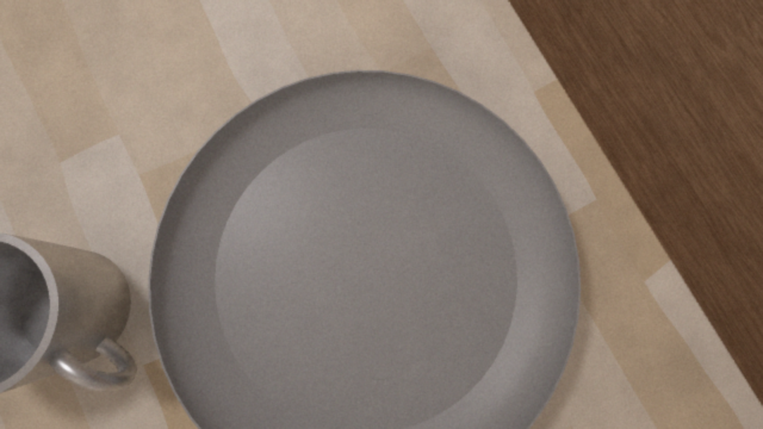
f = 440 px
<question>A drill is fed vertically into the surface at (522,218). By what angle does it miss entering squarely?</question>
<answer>Roughly 27°</answer>
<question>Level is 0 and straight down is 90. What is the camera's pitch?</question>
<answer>Roughly 81°</answer>
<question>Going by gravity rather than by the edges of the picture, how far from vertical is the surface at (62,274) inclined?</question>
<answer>Roughly 2°</answer>
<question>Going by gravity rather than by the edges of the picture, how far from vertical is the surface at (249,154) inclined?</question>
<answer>Roughly 61°</answer>
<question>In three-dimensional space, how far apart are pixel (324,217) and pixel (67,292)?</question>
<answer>Roughly 0.149m</answer>
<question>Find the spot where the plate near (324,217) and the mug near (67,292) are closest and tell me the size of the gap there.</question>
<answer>Roughly 0.017m</answer>
